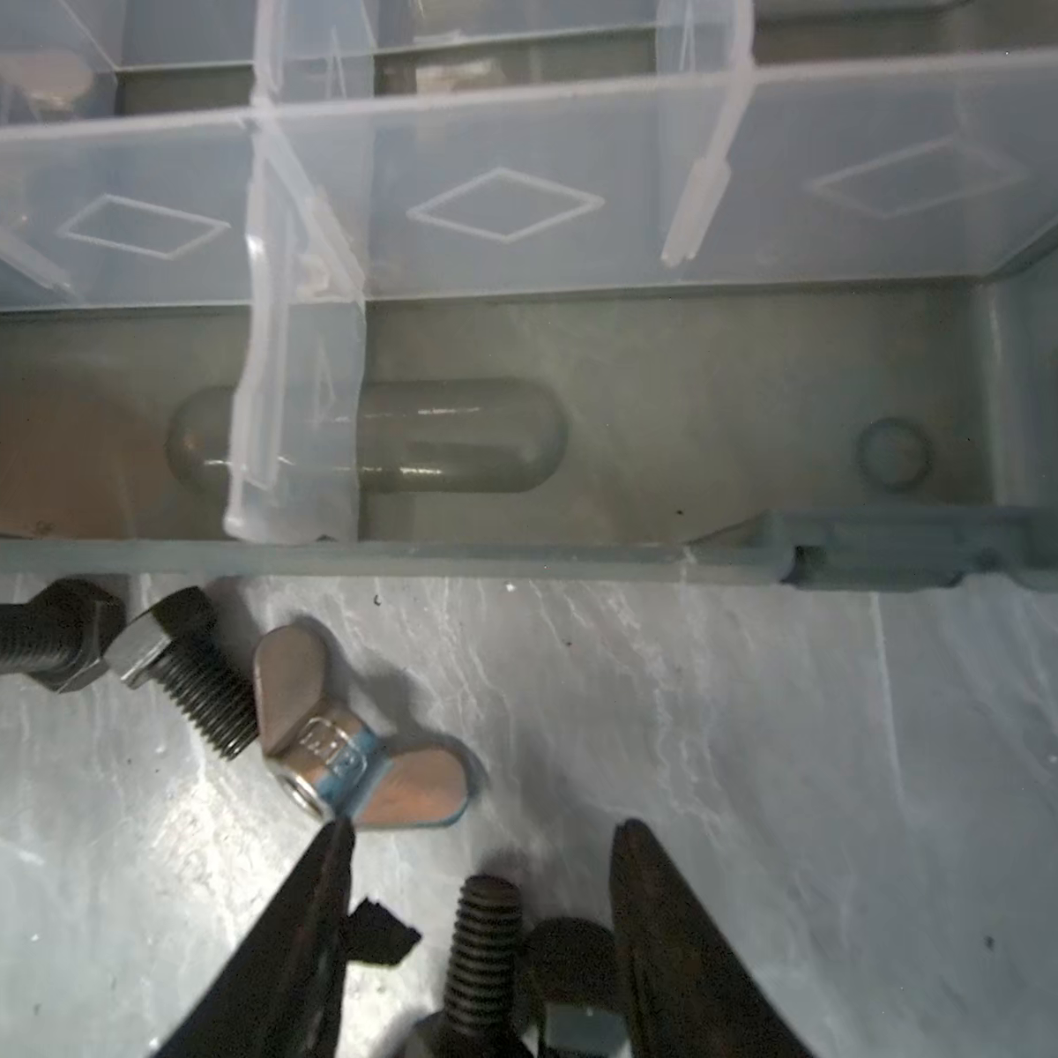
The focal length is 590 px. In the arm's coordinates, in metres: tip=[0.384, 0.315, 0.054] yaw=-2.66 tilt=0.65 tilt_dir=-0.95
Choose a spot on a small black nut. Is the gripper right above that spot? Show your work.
Small black nut: at (75, 600)
Where the gripper would land: (494, 787)
Gap right in the image: about -0.095 m
Gap up in the image: about 0.038 m
Image right, in the arm's axes = (cos(yaw), sin(yaw)) = (cos(-2.66), sin(-2.66)) = (-0.886, -0.463)
Image up, in the arm's axes = (-sin(yaw), cos(yaw)) = (0.463, -0.886)
Move = gap right * image right + gap up * image up = -0.095 * (-0.886, -0.463) + 0.038 * (0.463, -0.886) = (0.102, 0.010) m
Target = tip + move = (0.384, 0.315) + (0.102, 0.010) = (0.486, 0.325) m
Length of the move = sqrt(0.102^2 + 0.010^2) = 0.102 m
Lined up (within 0.02 m)? 0.102 >= 0.02, so no
